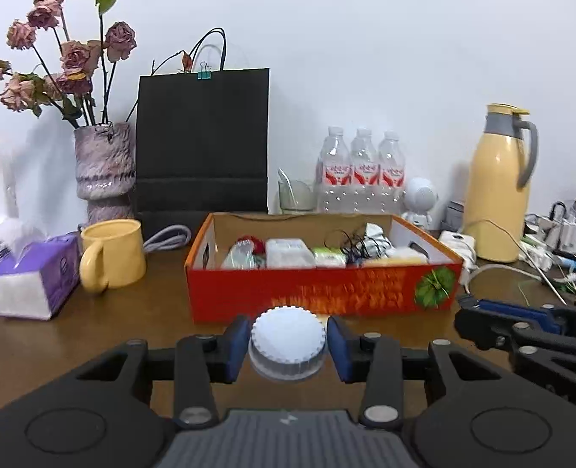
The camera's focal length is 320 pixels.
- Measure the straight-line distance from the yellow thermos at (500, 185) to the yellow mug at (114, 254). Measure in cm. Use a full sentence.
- The 3D distance between the yellow thermos at (500, 185) and the yellow mug at (114, 254) comes to 65.9 cm.
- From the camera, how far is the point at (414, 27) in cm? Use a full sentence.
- The estimated depth of the point at (414, 27) from the camera is 58.9 cm.
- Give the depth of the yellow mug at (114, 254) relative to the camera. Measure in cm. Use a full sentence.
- The yellow mug at (114, 254) sits 39.0 cm from the camera.
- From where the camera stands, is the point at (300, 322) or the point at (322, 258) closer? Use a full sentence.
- Between the point at (300, 322) and the point at (322, 258), the one closer to the camera is the point at (300, 322).
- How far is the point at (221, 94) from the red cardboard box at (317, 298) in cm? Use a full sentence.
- A straight line from the point at (221, 94) to the red cardboard box at (317, 298) would be 39.8 cm long.
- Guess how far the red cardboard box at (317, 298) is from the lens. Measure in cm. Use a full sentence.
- The camera's distance to the red cardboard box at (317, 298) comes out to 33.8 cm.
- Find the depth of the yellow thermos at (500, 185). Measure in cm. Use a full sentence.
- The distance between the lens and the yellow thermos at (500, 185) is 50.1 cm.
